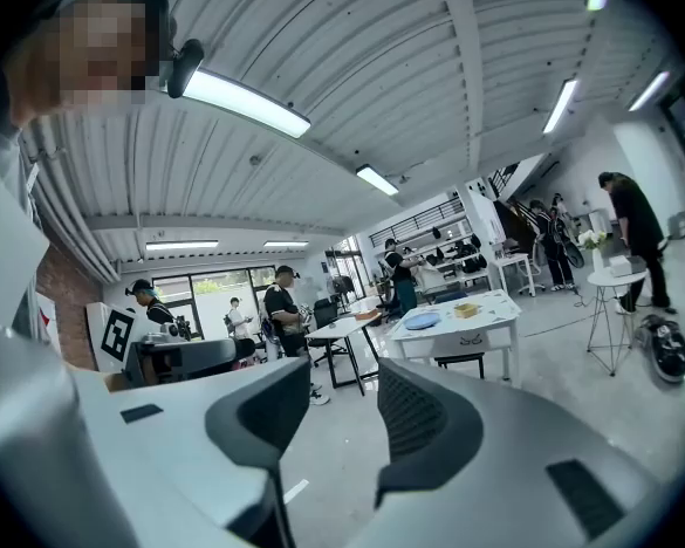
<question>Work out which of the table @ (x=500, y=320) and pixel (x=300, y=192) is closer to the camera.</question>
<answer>table @ (x=500, y=320)</answer>
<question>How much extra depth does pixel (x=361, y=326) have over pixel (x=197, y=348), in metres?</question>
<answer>1.65</answer>
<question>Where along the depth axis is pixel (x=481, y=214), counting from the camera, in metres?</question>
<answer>4.54</answer>
